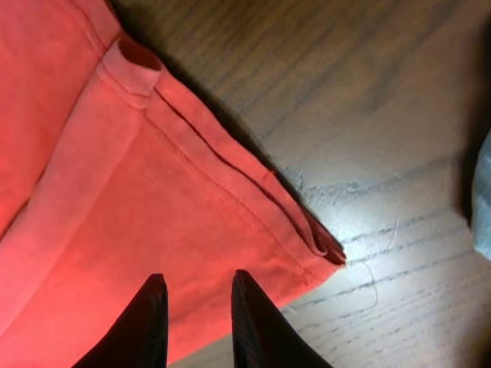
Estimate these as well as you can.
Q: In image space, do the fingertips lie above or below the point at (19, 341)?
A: above
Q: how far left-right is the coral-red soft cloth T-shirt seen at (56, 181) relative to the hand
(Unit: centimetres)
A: 8.1 centimetres to the left
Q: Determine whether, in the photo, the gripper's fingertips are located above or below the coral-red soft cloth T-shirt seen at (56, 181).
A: below
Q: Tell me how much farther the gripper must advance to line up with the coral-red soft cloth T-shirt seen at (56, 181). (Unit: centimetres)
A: 10.8 centimetres
